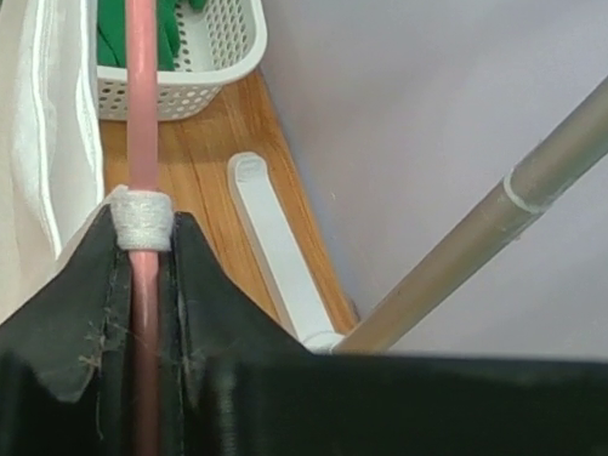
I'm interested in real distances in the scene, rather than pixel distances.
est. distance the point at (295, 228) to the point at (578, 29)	28.2 cm
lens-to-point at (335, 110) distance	63.3 cm
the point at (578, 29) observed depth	43.9 cm
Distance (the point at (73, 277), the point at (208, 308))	2.2 cm
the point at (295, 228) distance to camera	65.2 cm
